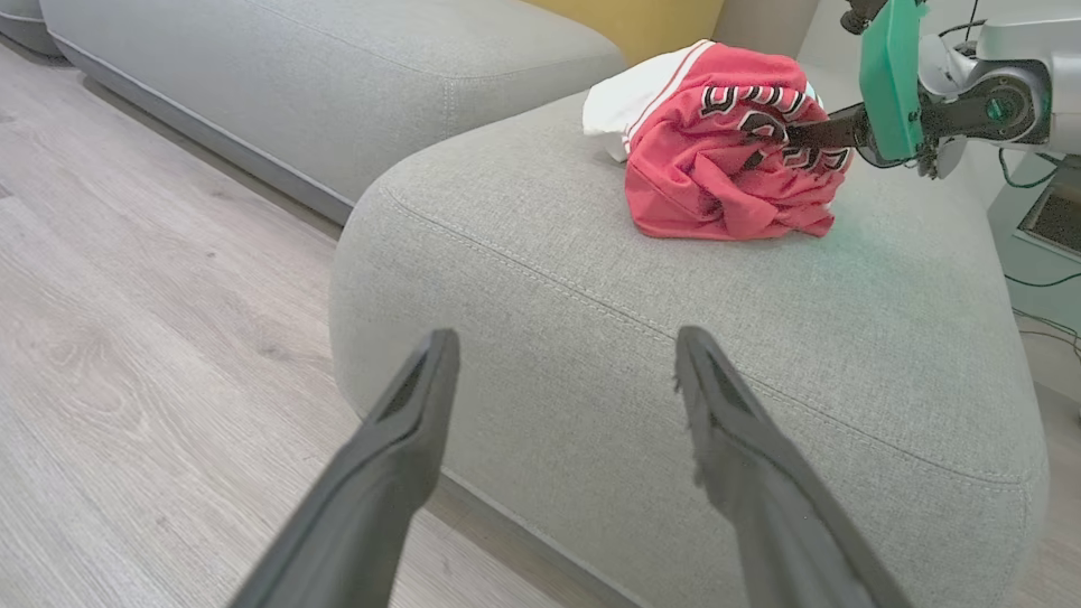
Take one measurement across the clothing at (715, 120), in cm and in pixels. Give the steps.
True size ≈ 14.7 cm
Endpoints: (715, 43), (715, 239)
Size in pixels = 239 - 43 = 196 px
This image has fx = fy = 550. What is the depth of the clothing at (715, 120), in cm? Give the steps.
Distance from the camera = focal length × true size / size in pixels = 550 × 14.7 / 196 = 41.2 cm
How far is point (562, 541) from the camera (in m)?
0.442
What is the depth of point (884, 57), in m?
0.331
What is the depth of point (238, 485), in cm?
55.8
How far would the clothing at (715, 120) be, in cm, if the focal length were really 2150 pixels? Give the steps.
Distance from the camera = focal length × true size / size in pixels = 2150 × 14.7 / 196 = 161.2 cm
